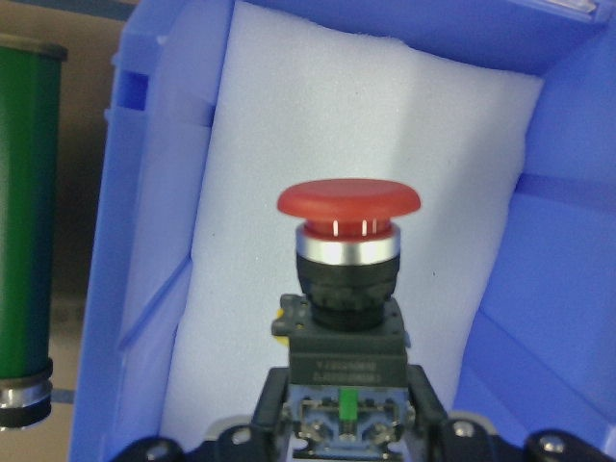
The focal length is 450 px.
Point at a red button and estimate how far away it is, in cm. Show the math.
Pixel: (347, 207)
Endpoints: (278, 206), (416, 210)
Size in pixels = sqrt((416 - 278)^2 + (210 - 206)^2) = 138 px
Physical size: about 4.0 cm
Depth = focal length * physical size / size in pixels = 450 * 4.0 / 138 = 13.0 cm
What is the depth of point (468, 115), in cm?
25.6
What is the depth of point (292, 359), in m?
0.126
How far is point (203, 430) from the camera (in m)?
0.277
